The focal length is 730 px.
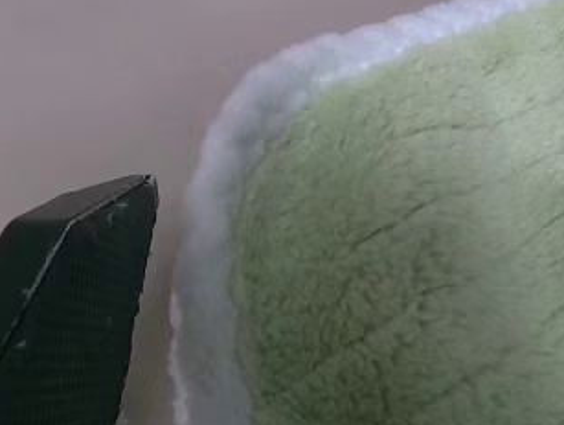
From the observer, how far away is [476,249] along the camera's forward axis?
118 mm

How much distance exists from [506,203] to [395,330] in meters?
0.04

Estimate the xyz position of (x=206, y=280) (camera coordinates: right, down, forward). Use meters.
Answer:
(-0.011, 0.010, 0.110)

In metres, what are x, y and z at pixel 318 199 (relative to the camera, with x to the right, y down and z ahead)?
(0.006, -0.002, 0.118)

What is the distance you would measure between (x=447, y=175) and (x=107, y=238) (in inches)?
2.47

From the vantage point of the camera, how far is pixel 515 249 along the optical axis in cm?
12.0

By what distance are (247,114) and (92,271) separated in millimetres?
48

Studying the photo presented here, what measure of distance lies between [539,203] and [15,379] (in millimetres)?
94

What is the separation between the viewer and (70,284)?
0.245 ft

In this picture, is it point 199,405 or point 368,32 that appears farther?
point 368,32

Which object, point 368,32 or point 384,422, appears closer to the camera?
point 384,422

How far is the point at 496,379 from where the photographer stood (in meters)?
0.11

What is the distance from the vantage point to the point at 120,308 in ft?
0.29

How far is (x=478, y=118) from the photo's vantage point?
0.13 meters

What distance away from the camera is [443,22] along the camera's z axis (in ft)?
0.47

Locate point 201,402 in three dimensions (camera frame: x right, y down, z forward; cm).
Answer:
(-1.1, 2.5, 10.0)

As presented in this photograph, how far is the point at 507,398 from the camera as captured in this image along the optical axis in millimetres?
105

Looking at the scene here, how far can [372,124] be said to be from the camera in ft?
0.41
